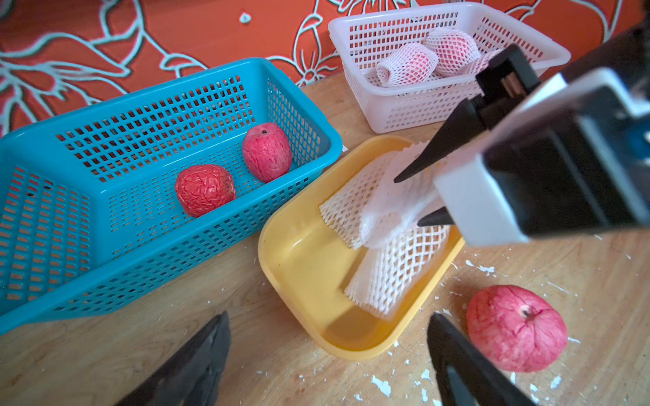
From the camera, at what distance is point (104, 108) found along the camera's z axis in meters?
0.31

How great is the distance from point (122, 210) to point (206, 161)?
0.13 m

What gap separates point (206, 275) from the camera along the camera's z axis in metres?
0.28

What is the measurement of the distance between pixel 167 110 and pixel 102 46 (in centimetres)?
11.6

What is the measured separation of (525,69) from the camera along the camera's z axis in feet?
0.46

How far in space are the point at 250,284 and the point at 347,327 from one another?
0.405ft

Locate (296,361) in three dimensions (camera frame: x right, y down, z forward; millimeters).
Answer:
(-33, 156, 230)

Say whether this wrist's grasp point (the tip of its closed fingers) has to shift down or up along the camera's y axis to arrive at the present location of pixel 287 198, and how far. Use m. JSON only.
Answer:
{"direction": "up", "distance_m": 0.048}

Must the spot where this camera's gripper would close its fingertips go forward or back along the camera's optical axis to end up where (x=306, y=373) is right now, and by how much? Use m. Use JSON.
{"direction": "forward", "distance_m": 0.129}

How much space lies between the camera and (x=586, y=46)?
485 mm

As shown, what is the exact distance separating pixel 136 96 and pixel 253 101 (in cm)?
16.2

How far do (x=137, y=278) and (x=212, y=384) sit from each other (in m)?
0.20

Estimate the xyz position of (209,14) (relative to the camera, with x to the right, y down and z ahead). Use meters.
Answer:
(-0.197, -0.281, 0.375)

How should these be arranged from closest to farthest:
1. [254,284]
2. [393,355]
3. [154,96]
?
[393,355]
[254,284]
[154,96]

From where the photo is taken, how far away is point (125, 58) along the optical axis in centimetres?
34.9

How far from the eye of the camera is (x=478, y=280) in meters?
0.27

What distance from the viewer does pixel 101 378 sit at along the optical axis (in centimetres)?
22.6

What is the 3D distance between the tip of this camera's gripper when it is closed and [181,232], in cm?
16.8

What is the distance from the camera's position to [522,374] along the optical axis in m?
0.22

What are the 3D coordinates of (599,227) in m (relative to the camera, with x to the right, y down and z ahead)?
(0.099, 0.011, 0.083)

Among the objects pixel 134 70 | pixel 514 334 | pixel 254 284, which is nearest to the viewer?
pixel 514 334

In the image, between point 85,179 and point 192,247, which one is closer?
point 192,247

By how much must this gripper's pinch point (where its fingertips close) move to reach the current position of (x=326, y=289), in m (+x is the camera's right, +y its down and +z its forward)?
(-0.003, 0.051, 0.169)

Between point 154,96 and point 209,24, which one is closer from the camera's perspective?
point 154,96

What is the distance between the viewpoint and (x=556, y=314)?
19.4 cm

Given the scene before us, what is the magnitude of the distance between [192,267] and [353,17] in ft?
1.64

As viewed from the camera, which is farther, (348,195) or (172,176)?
(172,176)
